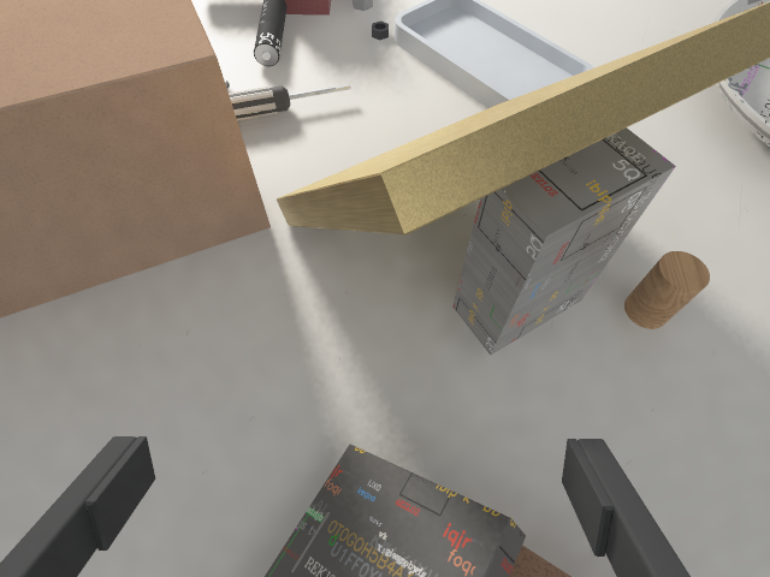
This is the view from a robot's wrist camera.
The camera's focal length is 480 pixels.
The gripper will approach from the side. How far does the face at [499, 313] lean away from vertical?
about 0°

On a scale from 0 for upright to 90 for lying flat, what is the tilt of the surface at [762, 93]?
about 90°

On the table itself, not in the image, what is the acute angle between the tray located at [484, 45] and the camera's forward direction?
about 40°

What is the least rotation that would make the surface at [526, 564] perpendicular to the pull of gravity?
about 0°

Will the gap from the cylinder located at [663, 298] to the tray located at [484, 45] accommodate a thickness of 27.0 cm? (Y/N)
N

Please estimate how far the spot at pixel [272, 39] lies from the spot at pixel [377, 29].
about 8.0 cm

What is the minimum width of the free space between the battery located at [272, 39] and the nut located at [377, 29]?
about 6.6 cm

